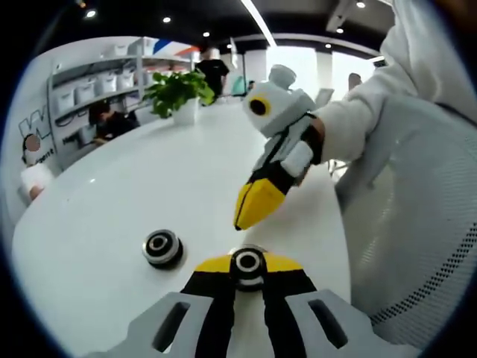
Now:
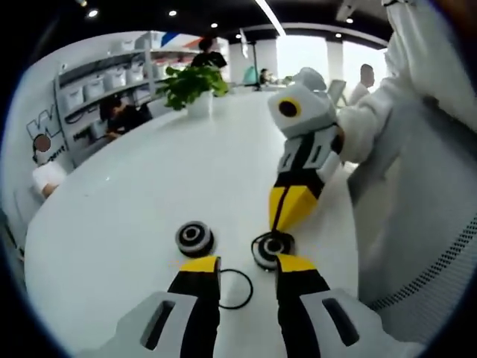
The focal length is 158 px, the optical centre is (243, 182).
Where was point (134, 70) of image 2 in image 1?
[125, 76]
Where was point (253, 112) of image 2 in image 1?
[239, 120]
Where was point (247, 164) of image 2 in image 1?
[227, 170]
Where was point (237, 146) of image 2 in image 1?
[218, 153]
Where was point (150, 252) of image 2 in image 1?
[121, 260]
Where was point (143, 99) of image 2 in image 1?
[132, 106]
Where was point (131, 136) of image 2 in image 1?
[117, 143]
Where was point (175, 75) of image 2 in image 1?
[163, 82]
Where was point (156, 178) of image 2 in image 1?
[134, 184]
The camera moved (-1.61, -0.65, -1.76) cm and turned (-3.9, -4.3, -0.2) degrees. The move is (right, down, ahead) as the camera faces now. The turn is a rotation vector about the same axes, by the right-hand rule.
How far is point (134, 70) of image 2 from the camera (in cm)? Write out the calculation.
Match in image 1: (125, 76)
Lens distortion: too large to triangulate
Depth: about 134.8 cm
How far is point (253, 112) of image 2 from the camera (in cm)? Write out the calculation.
Match in image 1: (239, 120)
Lens distortion: too large to triangulate
Depth: about 69.0 cm
